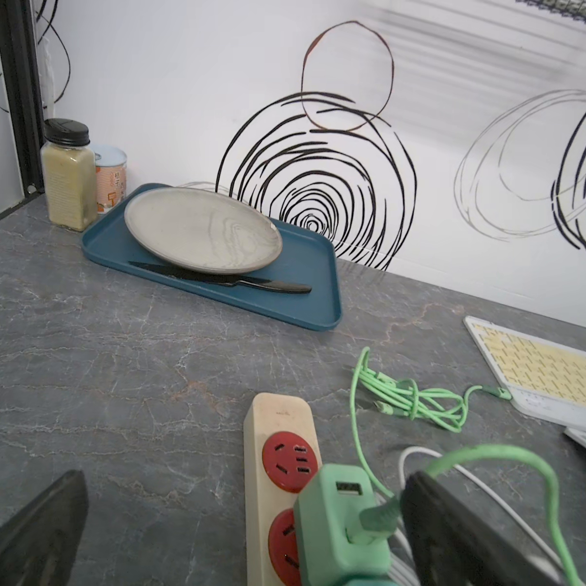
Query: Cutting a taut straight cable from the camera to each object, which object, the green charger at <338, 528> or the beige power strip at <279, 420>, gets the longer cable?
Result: the beige power strip
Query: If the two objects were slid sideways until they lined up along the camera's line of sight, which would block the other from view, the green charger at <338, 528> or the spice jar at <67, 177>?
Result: the green charger
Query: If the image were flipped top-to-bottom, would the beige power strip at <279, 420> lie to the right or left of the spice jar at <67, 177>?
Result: right
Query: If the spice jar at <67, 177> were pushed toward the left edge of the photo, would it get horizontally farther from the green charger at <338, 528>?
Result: yes
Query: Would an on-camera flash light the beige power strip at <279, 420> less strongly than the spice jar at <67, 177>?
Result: no
